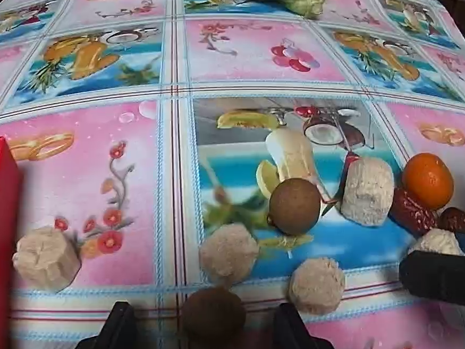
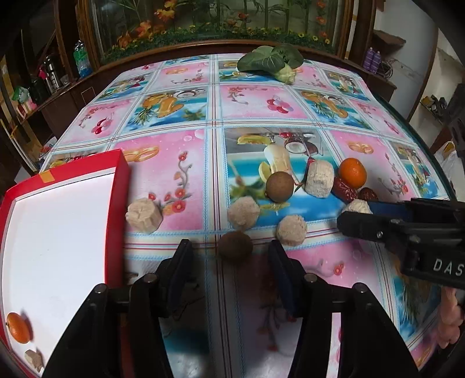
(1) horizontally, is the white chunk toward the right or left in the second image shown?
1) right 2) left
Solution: 1
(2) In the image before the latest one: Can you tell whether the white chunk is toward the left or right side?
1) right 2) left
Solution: 1
